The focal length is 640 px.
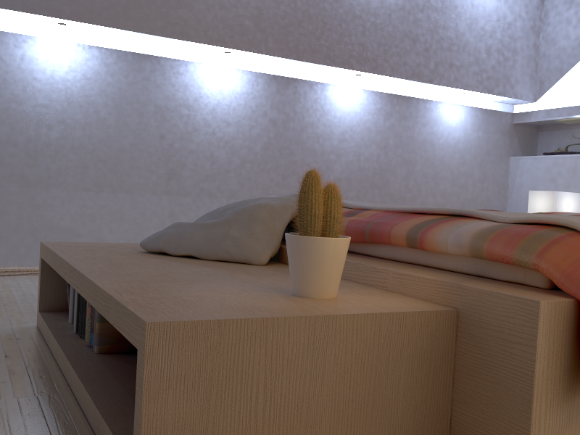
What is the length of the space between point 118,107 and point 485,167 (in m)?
2.87

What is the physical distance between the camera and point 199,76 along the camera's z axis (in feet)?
13.1

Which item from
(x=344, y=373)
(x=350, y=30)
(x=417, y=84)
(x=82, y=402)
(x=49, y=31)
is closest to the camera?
(x=344, y=373)

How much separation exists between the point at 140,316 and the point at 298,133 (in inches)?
131

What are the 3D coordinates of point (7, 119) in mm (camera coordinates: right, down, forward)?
(-1516, -528, 3514)

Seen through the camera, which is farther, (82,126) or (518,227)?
(82,126)

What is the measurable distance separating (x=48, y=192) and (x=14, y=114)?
0.45 meters

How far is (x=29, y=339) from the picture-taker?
2139mm

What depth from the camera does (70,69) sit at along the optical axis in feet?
12.0

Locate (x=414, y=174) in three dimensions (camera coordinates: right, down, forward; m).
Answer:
(0.93, -0.32, 4.76)

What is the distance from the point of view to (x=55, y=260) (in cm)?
198

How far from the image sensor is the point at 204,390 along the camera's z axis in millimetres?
1069

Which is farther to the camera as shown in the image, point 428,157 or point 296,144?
point 428,157

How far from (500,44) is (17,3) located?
3316mm

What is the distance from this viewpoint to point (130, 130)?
12.5 ft

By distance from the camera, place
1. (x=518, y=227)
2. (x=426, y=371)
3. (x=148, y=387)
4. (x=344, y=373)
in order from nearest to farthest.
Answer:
1. (x=148, y=387)
2. (x=344, y=373)
3. (x=426, y=371)
4. (x=518, y=227)

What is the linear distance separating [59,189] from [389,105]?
91.7 inches

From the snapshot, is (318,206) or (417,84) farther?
(417,84)

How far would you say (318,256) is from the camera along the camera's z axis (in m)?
1.34

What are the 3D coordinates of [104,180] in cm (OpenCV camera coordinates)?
(-107, -22, 376)

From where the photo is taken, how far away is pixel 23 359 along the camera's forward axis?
1.90 metres

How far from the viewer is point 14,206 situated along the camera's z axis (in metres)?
3.55

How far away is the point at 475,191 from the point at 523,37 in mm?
1229
